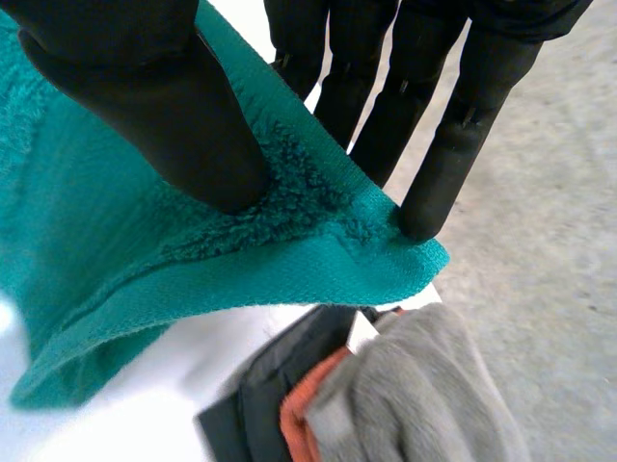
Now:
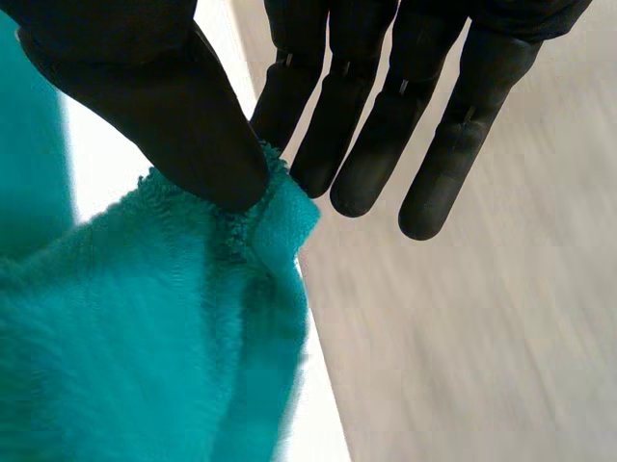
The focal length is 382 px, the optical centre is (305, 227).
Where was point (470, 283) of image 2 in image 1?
[518, 127]
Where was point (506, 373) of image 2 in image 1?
[570, 208]
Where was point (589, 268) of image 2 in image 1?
out of view
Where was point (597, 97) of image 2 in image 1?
out of view
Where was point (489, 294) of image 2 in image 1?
[539, 133]
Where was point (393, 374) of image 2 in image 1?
[457, 233]
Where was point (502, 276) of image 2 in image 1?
[552, 111]
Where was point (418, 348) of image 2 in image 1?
[477, 204]
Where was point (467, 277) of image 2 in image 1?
[513, 123]
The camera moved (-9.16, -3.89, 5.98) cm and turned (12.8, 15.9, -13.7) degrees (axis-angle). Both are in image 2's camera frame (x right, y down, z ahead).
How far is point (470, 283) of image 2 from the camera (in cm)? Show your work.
Same point in image 1: (518, 127)
Lens distortion: small
Corrected for the turn = (518, 127) rotated by (-12.8, -15.9, 13.7) degrees = (398, 255)
Parallax in x = 398 - 470 = -72 px
Pixels from centre = 398 - 305 = 93 px
Depth = (focal length · move right - pixels from centre · move ahead) / parallax = (382 · (-9.16) - 93 · 5.98) / (-72) = (-3499.12 - 556.14) / (-72) = -4055.26 / (-72) = 56.3 cm
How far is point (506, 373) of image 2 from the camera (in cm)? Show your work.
Same point in image 1: (570, 208)
Lens distortion: small
Corrected for the turn = (570, 208) rotated by (-12.8, -15.9, 13.7) degrees = (429, 336)
Parallax in x = 429 - 506 = -77 px
Pixels from centre = 429 - 305 = 124 px
Depth = (focal length · move right - pixels from centre · move ahead) / parallax = (382 · (-9.16) - 124 · 5.98) / (-77) = (-3499.12 - 741.52) / (-77) = -4240.64 / (-77) = 55.1 cm
